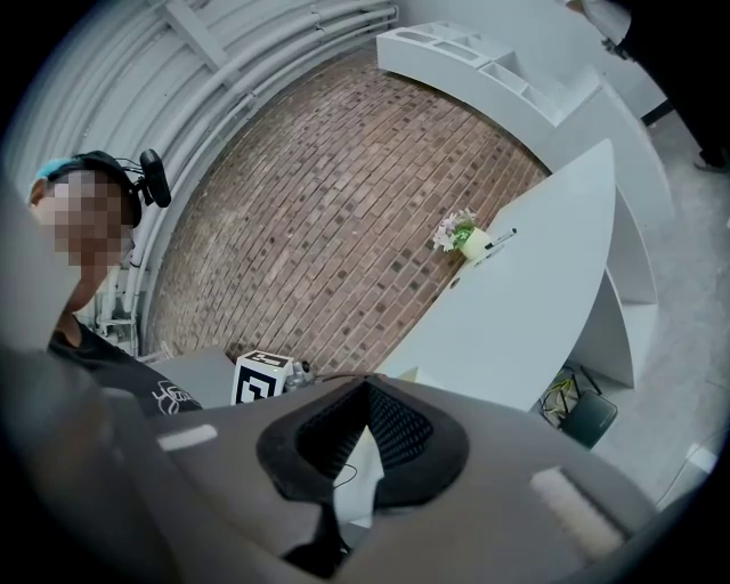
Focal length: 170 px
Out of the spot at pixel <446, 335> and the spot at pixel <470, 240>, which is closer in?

spot at pixel <446, 335>

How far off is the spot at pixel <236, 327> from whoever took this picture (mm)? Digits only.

840

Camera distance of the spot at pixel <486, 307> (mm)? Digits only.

359

